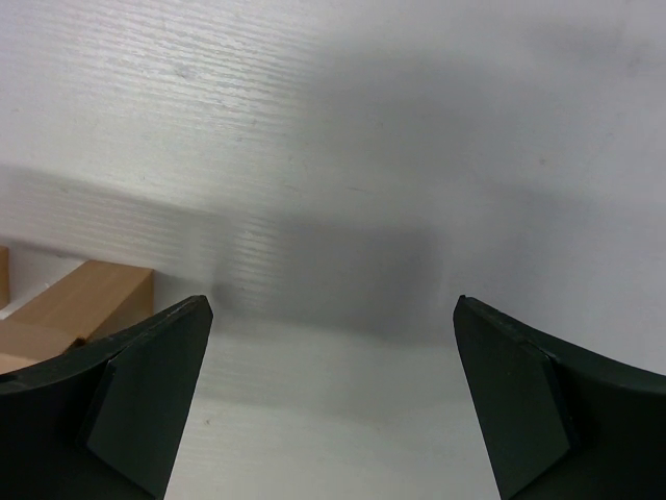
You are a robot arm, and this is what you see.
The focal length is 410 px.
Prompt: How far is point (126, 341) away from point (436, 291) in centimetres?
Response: 11.0

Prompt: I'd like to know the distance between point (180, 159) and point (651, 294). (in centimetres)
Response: 18.9

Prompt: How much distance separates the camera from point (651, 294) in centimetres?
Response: 16.3

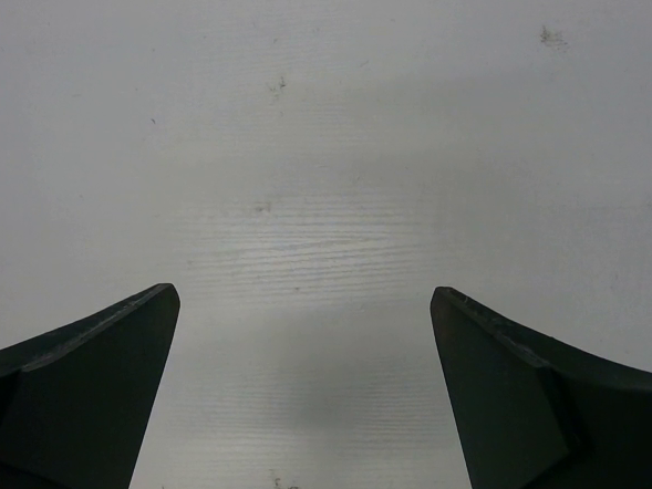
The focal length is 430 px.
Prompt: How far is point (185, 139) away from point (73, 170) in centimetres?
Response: 8.4

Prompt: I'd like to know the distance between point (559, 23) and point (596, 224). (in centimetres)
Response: 14.5

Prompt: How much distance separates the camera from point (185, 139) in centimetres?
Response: 30.4

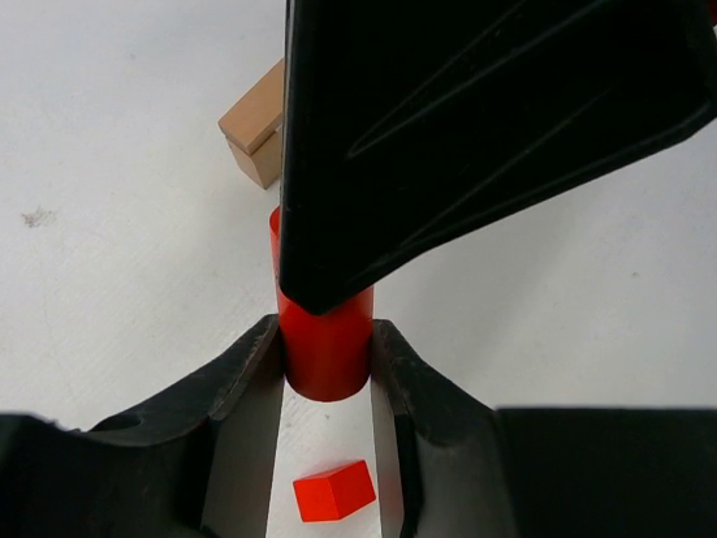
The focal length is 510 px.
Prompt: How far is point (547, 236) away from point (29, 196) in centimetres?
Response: 36.8

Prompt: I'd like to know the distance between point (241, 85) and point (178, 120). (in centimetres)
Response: 5.3

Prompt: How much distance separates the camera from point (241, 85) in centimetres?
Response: 37.9

